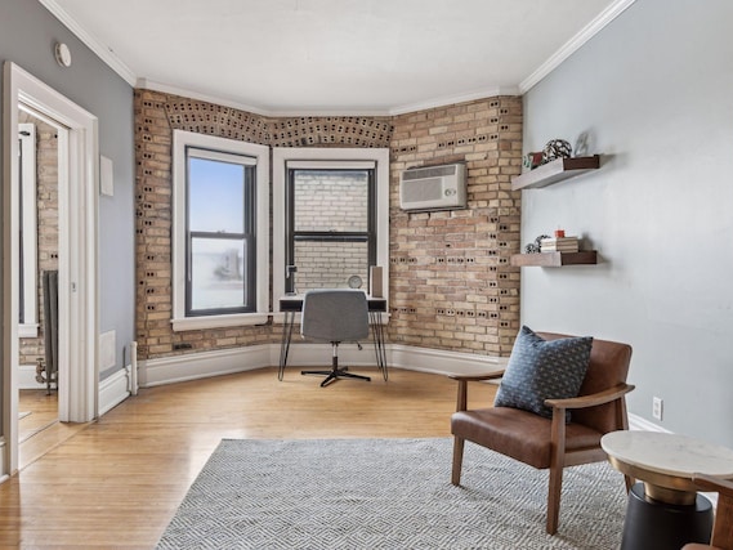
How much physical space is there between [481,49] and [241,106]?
2.48 meters

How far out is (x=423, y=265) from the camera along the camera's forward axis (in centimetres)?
528

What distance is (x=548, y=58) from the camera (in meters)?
4.11

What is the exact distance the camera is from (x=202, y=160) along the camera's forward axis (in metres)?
5.03

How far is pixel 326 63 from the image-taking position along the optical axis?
163 inches

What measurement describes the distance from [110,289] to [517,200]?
11.7 ft

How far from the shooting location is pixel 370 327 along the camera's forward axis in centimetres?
544

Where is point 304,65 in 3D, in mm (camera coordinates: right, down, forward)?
(-503, -1699, 4174)

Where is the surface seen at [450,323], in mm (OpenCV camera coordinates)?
(824, 484, 5125)

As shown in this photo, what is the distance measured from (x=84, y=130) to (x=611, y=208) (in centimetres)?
360

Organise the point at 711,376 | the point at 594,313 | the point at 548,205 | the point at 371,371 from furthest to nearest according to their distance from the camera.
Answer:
the point at 371,371 > the point at 548,205 > the point at 594,313 > the point at 711,376

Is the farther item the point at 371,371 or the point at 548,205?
the point at 371,371

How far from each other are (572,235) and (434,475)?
2.13 m

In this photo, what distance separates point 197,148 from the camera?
4931 mm

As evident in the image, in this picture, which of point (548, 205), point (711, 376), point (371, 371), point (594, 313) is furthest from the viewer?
point (371, 371)

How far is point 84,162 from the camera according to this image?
357 cm

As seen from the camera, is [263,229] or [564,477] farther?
[263,229]

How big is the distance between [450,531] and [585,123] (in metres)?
2.90

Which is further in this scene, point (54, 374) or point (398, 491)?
point (54, 374)

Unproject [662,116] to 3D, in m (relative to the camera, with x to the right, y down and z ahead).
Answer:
(1.60, -0.86, 2.84)

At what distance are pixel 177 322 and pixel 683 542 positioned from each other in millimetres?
4135

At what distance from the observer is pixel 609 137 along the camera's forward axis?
3.37m

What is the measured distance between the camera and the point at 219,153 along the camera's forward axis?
509 cm
